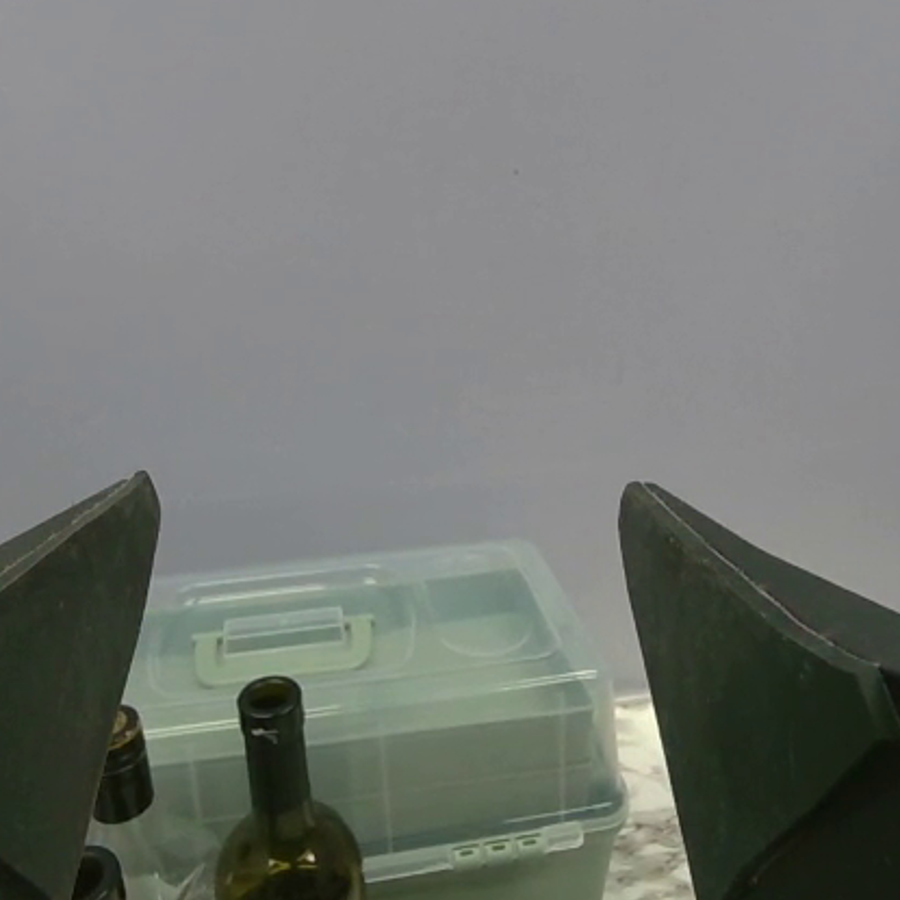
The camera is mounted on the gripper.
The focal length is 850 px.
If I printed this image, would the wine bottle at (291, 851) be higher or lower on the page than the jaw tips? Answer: lower
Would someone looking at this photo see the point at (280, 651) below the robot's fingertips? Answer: yes
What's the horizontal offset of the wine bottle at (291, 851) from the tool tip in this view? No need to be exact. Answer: left: 57 mm
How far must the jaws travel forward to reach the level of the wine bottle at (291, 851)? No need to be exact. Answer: 10 mm
